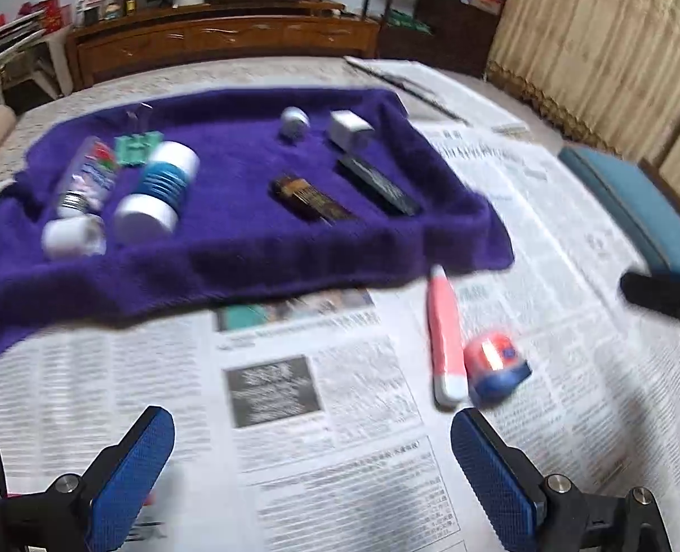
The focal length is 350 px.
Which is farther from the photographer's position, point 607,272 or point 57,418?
point 607,272

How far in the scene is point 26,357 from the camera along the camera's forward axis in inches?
5.06

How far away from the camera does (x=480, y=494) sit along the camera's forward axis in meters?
0.079

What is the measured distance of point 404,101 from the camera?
0.418m

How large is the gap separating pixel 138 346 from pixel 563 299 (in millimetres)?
289

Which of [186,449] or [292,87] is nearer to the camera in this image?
[186,449]

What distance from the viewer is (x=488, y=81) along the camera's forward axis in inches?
91.73

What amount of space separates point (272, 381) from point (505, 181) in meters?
0.301

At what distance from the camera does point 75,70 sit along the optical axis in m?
1.220

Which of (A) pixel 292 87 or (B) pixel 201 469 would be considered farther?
(A) pixel 292 87

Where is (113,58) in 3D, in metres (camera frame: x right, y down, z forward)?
(-1.166, -1.229, 1.297)

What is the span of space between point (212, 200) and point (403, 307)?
142 millimetres

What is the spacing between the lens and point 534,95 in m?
1.997

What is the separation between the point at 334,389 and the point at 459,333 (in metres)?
0.074

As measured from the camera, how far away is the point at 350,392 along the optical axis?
15.7 cm

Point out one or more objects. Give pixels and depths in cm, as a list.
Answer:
- blue-and-white tube (158, 187): 17.3 cm
- pink pen (445, 336): 17.4 cm
- green binder clip (138, 148): 23.1 cm
- small round plug (294, 121): 27.2 cm
- small red-and-blue jar (496, 367): 16.1 cm
- wooden sideboard (217, 41): 150.3 cm

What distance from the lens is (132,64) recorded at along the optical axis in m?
1.382

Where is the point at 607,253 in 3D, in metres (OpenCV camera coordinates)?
(0.294, -0.034, 0.296)
